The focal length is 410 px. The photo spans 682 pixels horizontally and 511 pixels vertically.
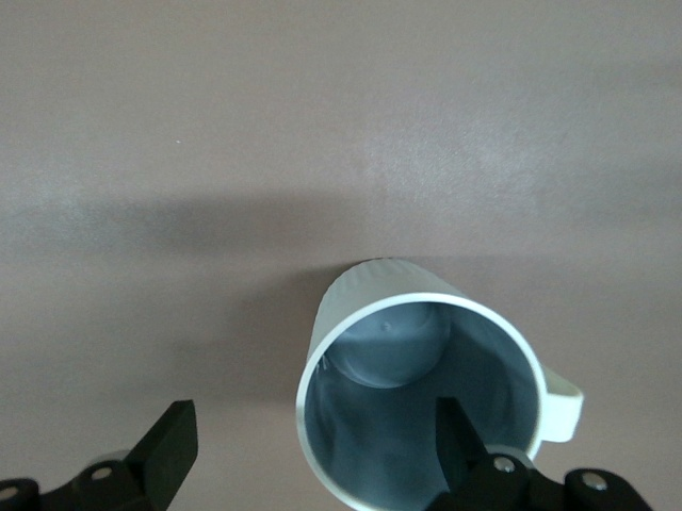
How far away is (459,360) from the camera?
0.199 metres

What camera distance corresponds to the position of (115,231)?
21.4 cm

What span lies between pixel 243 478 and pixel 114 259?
5.57 inches

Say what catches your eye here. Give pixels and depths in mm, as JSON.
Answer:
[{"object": "cup", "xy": [373, 293], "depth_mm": 139}]

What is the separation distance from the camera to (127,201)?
8.32 inches

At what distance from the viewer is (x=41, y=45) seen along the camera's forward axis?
0.658 ft

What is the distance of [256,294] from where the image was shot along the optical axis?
218 mm

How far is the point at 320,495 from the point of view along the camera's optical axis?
23.5 centimetres

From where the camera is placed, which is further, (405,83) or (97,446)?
(97,446)

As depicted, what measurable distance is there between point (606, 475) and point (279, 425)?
170 millimetres

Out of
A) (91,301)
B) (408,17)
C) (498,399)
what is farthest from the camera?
(91,301)

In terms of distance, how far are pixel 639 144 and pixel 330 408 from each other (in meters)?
0.200

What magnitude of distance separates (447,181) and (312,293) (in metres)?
0.090

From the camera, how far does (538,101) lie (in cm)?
20.3

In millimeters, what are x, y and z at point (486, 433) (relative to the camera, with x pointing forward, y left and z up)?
(155, -54, -67)

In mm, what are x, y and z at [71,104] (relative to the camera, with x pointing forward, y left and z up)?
(205, 136, 76)

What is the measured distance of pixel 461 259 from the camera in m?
0.215

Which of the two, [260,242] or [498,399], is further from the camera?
[260,242]
